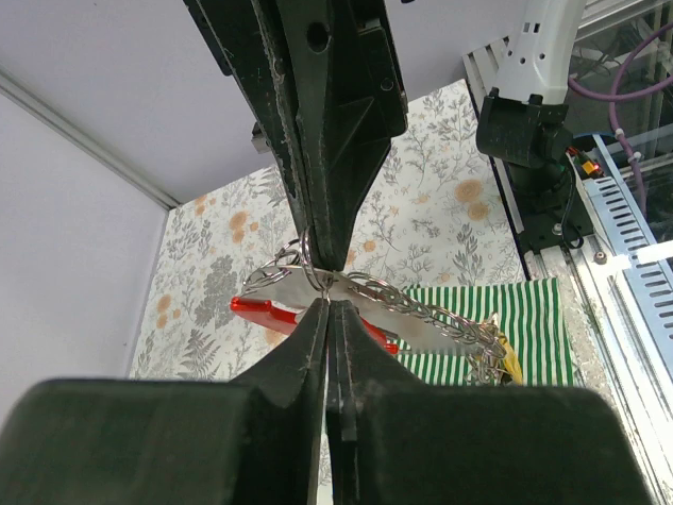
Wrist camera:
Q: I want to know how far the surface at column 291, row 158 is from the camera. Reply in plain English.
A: Relative to the camera, the surface at column 291, row 158 sits at a depth of 0.145 meters.
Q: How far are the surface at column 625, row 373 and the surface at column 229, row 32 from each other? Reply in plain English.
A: Measured in 3D, the distance from the surface at column 625, row 373 to the surface at column 229, row 32 is 0.447 meters.
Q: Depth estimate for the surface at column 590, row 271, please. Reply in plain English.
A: From the viewpoint of this photo, the surface at column 590, row 271 is 0.453 meters away.
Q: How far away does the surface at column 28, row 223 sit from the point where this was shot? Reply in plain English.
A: Seen from the camera, the surface at column 28, row 223 lies at a depth of 0.718 meters.
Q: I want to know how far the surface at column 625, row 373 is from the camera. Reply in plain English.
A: The estimated depth of the surface at column 625, row 373 from the camera is 0.393 meters.
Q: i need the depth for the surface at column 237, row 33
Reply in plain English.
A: The surface at column 237, row 33 has a depth from the camera of 0.146 meters.
